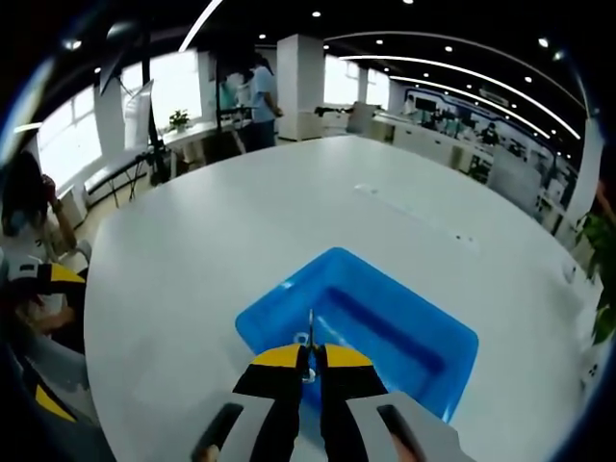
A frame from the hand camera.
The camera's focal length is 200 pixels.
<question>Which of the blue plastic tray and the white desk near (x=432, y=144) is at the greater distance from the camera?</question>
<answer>The white desk</answer>
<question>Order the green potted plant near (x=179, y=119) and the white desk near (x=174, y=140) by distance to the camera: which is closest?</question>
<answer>The white desk</answer>
